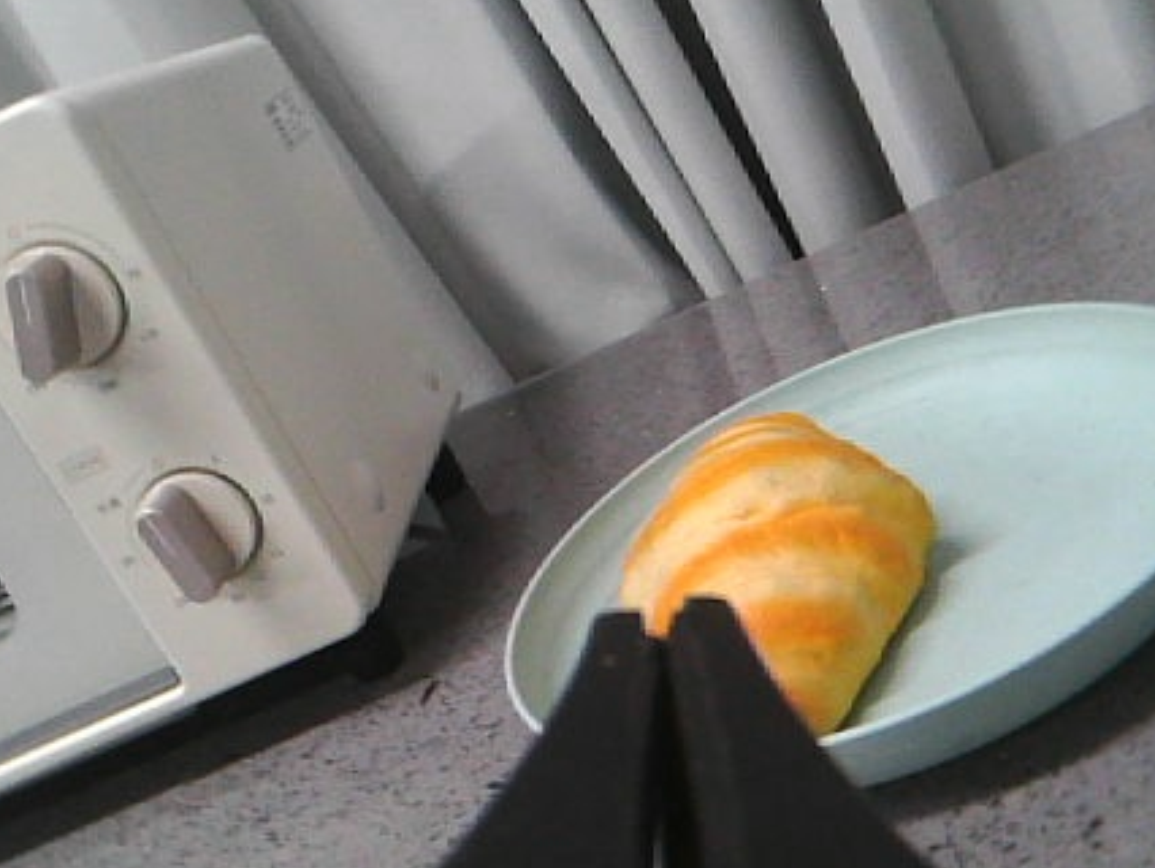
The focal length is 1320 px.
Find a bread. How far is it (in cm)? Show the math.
Position in the image: (784, 568)
Endpoints: (669, 486), (900, 629)
Apparent span = √((900 - 669)² + (629 - 486)²) = 272 px
Physical span ≈ 6.7 cm
Depth = focal length · physical span / apparent span = 1320 · 6.7 / 272 = 32.5 cm
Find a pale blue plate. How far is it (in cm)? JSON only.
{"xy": [1096, 454], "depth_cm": 35.0}
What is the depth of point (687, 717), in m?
0.091
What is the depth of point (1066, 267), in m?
0.496
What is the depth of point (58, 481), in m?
0.393
